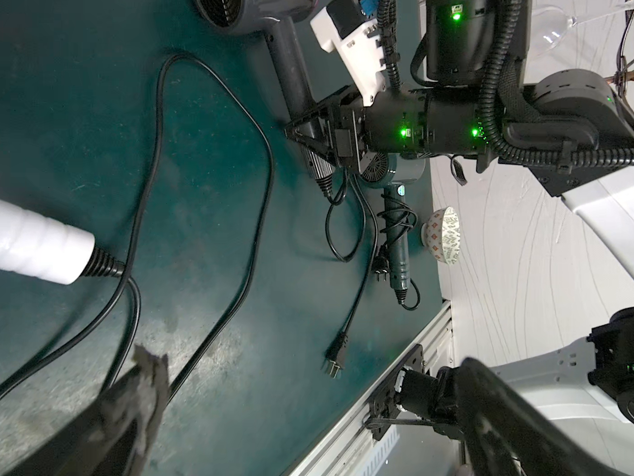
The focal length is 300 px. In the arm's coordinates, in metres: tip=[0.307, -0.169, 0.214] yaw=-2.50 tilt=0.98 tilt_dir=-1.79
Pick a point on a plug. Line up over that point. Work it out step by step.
Plug: at (336, 351)
Going straight down, the gripper lands at: (117, 298)
Offset right in the image ≈ 0.276 m
Offset up in the image ≈ -0.107 m
Image right, in the arm's axes = (cos(yaw), sin(yaw)) = (cos(-2.50), sin(-2.50)) = (-0.801, -0.598)
Image up, in the arm's axes = (-sin(yaw), cos(yaw)) = (0.598, -0.801)
Move = offset right × image right + offset up × image up = 0.276 × (-0.801, -0.598) + (-0.107) × (0.598, -0.801) = (-0.285, -0.079) m
New position = tip + move = (0.307, -0.169) + (-0.285, -0.079) = (0.022, -0.248) m
Distance to move = √((-0.285)² + (-0.079)²) = 0.296 m
Lined up to begin with (within 0.02 m)? 0.296 ≥ 0.02, so no
